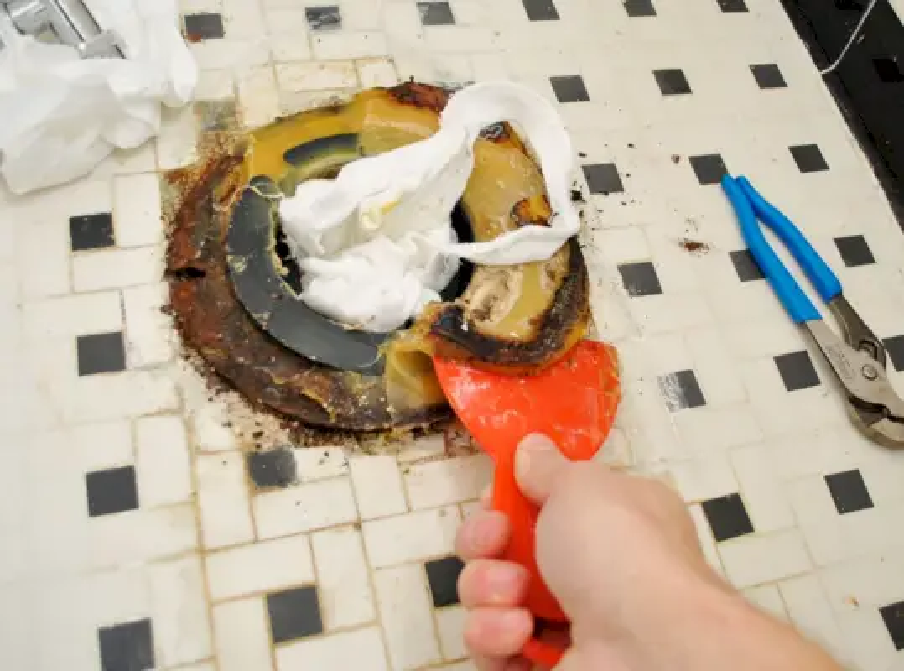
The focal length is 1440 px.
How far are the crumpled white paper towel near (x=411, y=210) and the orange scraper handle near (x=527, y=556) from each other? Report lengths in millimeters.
187 millimeters.
